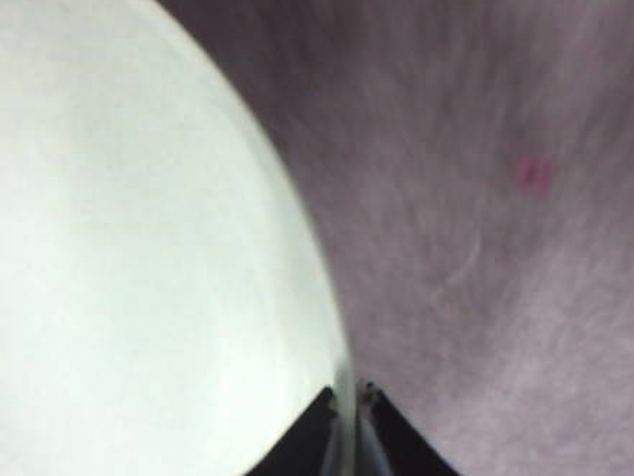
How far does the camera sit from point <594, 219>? Approx. 0.184 m.
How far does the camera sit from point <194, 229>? Approx. 0.164 m.
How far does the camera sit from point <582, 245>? Approx. 0.186 m.
